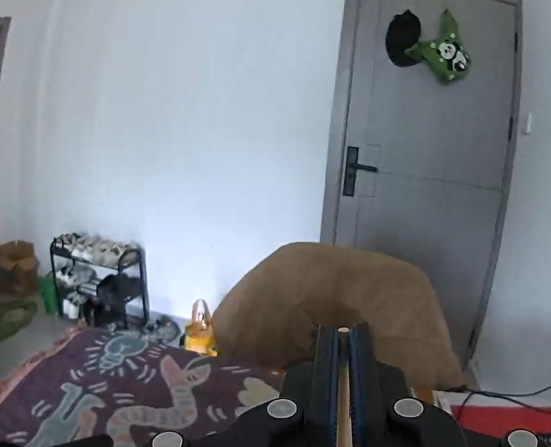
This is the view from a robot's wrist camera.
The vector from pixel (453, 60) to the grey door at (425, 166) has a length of 0.5 m.
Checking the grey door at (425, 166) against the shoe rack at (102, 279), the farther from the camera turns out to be the shoe rack.
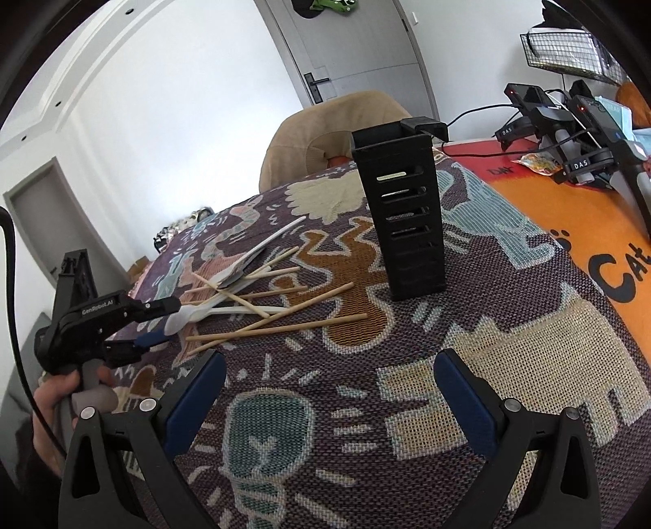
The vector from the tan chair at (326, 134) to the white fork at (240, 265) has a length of 0.5 m.
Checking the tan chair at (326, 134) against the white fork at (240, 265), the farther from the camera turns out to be the tan chair.
